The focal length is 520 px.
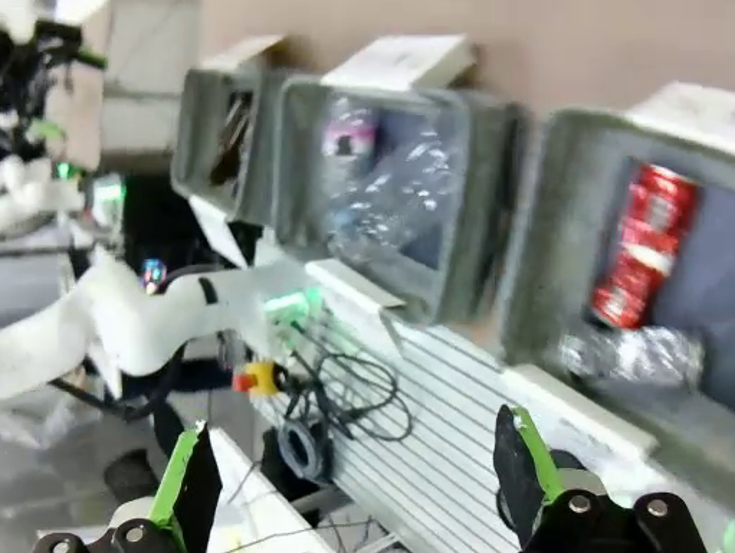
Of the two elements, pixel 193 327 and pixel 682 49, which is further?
pixel 193 327

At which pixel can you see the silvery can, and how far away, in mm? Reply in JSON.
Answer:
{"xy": [632, 354], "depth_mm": 387}

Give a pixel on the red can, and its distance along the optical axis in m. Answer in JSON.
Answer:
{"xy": [640, 244], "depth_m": 0.366}

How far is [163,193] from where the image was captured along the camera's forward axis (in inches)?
75.42

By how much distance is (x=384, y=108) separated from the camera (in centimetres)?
59.6

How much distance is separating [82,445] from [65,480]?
41.1 centimetres

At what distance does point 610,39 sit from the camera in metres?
0.40

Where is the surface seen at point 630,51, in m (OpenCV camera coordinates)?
(0.230, -0.197, 0.389)

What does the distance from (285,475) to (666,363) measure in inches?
35.61

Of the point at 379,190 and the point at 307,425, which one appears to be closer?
the point at 379,190

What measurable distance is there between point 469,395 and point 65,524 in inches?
136.18

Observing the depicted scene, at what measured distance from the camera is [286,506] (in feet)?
3.18

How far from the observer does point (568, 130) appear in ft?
1.24

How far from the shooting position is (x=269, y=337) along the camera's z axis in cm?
99.4

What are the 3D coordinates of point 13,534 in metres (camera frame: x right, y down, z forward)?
(-2.335, 1.691, 2.605)

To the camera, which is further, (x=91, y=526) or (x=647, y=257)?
(x=91, y=526)

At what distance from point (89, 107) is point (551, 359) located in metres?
1.79

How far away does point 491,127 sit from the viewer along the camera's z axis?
43.8cm

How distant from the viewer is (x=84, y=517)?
9.986 ft
